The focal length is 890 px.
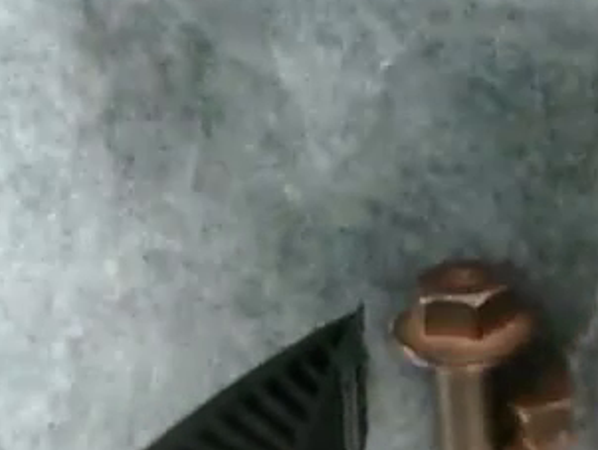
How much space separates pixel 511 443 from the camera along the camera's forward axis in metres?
0.124

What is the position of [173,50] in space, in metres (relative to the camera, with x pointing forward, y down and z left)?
(0.133, -0.026, 0.018)

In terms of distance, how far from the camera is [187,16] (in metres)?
0.130

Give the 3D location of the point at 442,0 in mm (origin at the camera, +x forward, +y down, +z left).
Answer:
(116, -30, -19)

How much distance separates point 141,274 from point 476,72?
0.065 metres

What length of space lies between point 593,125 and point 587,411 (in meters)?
0.040

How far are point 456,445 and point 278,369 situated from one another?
0.093ft

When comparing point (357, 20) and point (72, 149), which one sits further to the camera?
point (72, 149)

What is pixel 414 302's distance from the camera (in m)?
0.116

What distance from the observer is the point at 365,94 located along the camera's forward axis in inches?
4.90

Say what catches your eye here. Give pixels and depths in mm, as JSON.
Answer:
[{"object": "grey felt", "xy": [185, 82], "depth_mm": 134}]

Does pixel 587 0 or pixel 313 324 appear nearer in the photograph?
pixel 587 0

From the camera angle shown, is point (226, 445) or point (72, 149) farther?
point (72, 149)

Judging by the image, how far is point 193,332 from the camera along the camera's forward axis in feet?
0.495

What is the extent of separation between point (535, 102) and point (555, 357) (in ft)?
0.124

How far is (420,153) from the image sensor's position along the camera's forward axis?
4.91 inches

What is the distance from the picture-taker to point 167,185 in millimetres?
142

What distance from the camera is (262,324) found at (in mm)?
146
